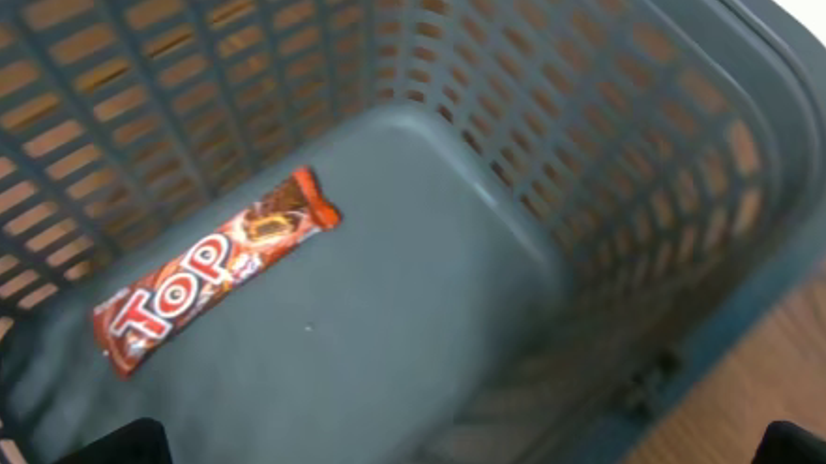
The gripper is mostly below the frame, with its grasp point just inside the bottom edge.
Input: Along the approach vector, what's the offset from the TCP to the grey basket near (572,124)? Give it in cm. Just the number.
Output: 30.1
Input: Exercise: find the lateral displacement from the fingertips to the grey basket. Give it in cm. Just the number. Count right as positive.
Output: +7.1
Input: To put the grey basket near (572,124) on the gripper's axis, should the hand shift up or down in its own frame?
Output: down
